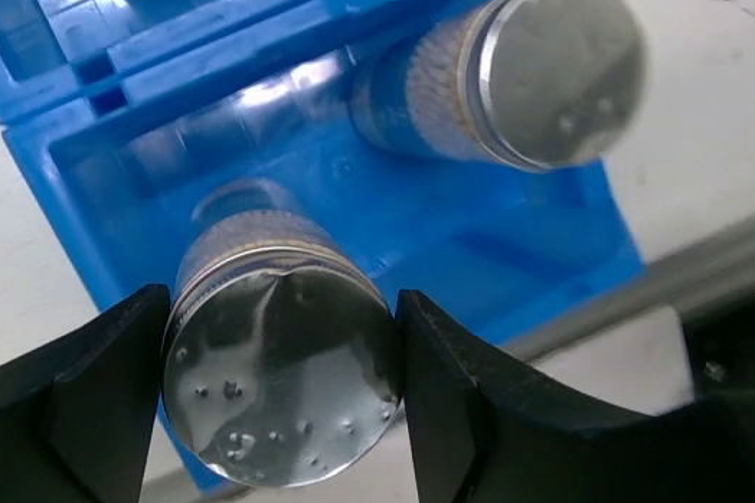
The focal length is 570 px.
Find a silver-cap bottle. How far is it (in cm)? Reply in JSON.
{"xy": [283, 358], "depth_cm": 12.5}
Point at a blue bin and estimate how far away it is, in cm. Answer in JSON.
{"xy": [209, 79], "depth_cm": 19.6}
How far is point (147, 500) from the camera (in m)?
0.333
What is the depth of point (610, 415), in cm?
6.7
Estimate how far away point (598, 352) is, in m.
0.365
